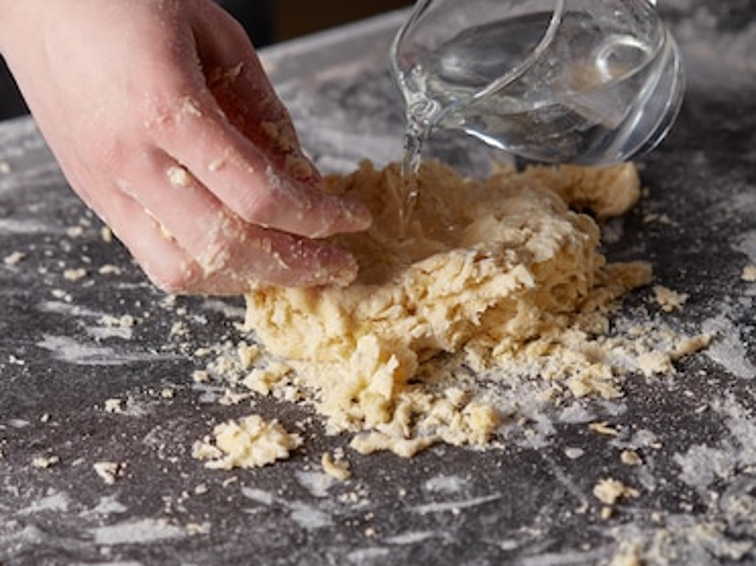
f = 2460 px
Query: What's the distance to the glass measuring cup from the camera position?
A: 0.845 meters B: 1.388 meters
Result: A
